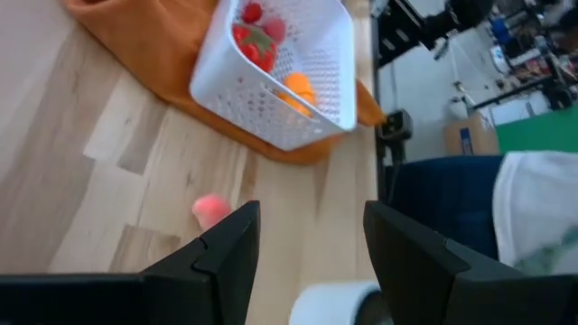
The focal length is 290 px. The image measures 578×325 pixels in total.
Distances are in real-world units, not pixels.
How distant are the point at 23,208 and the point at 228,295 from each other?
0.19m

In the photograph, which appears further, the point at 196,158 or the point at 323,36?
the point at 323,36

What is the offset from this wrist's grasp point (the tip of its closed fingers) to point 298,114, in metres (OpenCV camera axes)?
(-0.003, -0.063, 0.146)

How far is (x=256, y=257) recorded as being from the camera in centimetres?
9.8

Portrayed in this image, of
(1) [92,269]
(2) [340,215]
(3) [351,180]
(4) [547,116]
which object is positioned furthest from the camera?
(4) [547,116]

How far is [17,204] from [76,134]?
0.192 ft

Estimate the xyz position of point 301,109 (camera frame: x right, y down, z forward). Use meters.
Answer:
(0.009, -0.050, 0.265)

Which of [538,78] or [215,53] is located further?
[538,78]

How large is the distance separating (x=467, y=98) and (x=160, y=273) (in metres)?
4.90

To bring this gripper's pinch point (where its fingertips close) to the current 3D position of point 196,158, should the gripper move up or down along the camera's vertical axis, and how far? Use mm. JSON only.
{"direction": "up", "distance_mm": 25}

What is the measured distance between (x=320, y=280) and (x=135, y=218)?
203 mm

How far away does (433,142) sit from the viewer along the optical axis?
3.05 m

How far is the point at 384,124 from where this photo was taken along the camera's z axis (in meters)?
0.48

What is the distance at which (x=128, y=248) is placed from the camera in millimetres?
213

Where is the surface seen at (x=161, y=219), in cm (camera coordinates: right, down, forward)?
(-10.4, 4.4, 23.4)

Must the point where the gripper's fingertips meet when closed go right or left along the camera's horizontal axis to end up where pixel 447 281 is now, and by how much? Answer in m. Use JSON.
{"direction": "right", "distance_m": 0.022}

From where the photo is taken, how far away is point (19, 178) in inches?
7.29

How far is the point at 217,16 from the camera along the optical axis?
28.1cm

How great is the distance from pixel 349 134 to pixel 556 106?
402.8 cm

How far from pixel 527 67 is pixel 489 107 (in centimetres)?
105.3

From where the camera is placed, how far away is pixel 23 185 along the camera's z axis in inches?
7.32

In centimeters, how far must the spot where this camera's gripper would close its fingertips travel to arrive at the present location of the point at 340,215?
27.7

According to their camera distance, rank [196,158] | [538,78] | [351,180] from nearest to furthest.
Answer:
[196,158] → [351,180] → [538,78]

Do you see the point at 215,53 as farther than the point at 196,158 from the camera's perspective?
No

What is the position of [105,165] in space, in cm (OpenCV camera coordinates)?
(-14.0, 0.0, 21.9)

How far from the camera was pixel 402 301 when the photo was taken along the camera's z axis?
79mm

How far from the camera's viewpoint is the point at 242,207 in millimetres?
99
